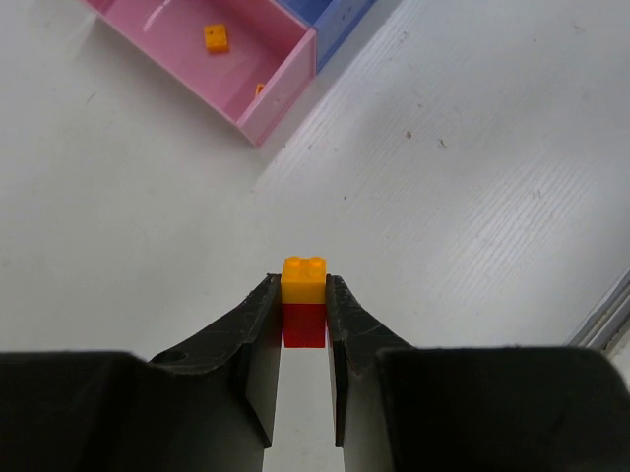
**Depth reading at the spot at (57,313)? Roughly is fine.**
311 millimeters.

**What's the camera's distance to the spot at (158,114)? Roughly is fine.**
303 millimeters.

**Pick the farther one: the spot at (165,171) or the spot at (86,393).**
The spot at (165,171).

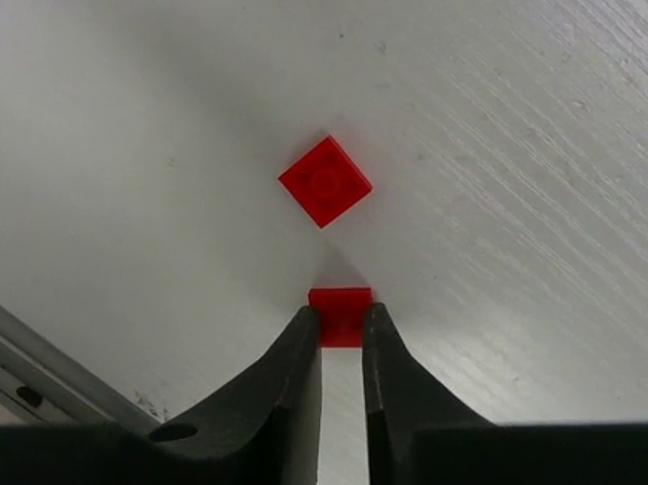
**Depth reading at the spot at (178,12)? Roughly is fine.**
132 millimeters.

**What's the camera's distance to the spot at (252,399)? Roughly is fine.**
88 millimeters.

